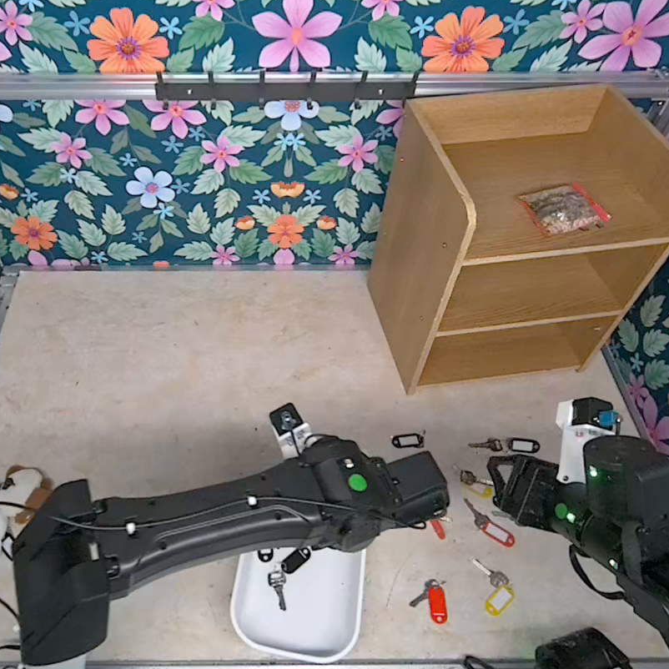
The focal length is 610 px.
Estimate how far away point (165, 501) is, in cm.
47.0
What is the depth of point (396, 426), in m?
1.002
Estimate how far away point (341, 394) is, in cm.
106.4
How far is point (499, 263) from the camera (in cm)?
79.9
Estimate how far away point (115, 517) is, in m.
0.452
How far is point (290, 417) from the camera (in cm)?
66.7
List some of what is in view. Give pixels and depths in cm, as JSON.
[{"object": "wooden shelf cabinet", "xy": [505, 240], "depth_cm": 81.8}]
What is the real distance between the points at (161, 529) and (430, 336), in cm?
58.7
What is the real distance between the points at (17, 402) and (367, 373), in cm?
60.6
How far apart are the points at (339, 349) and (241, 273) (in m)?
0.263
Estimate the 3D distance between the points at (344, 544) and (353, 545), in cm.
1.3
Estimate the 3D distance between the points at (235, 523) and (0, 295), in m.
0.920
